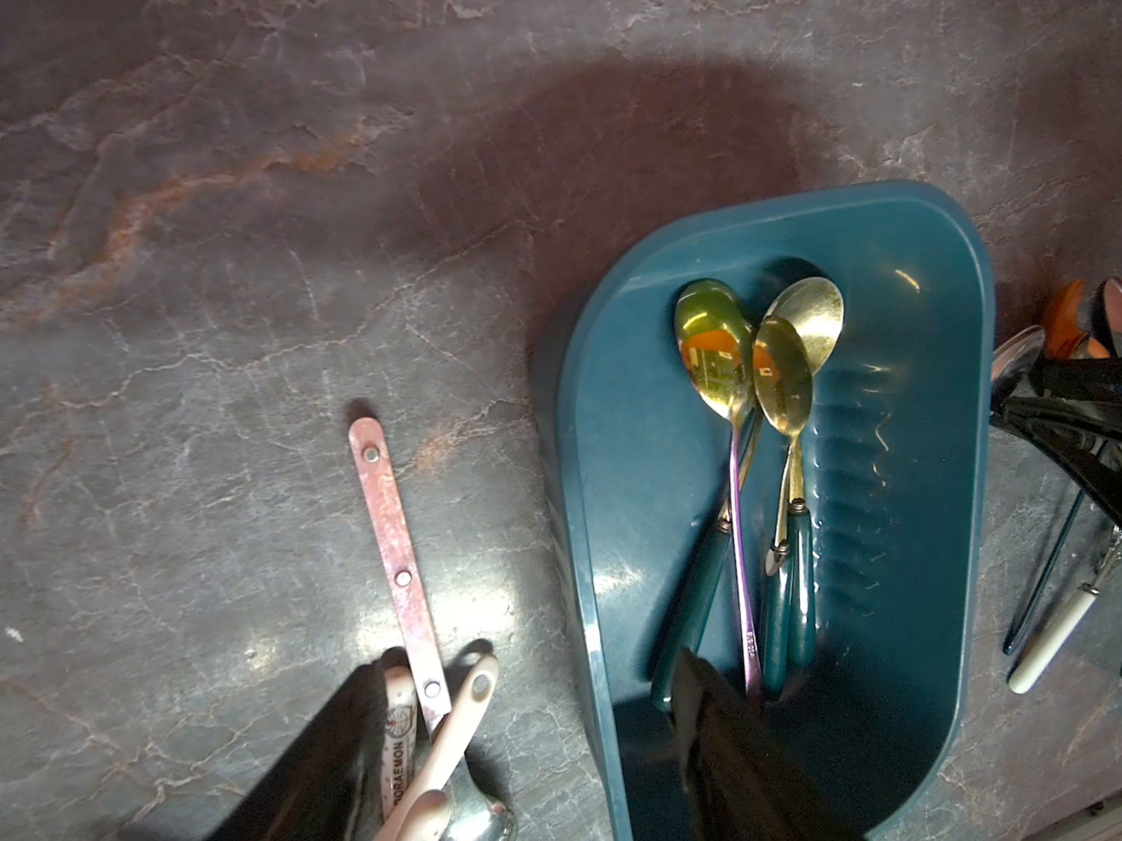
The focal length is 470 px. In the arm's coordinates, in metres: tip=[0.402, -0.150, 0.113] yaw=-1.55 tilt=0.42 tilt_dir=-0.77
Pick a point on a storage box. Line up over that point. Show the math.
Storage box: at (907, 436)
Where the gripper would land: (457, 508)
Gap right in the image ≈ 0.186 m
Gap up in the image ≈ 0.022 m
Image right, in the arm's axes = (cos(yaw), sin(yaw)) = (cos(-1.55), sin(-1.55)) = (0.021, -1.000)
Image up, in the arm's axes = (-sin(yaw), cos(yaw)) = (1.000, 0.021)
Move = gap right × image right + gap up × image up = 0.186 × (0.021, -1.000) + 0.022 × (1.000, 0.021) = (0.026, -0.186) m
New position = tip + move = (0.402, -0.150) + (0.026, -0.186) = (0.428, -0.336) m
Distance to move = √(0.026² + (-0.186)²) = 0.188 m
Lined up before the move (within 0.02 m)? 0.188 ≥ 0.02, so no
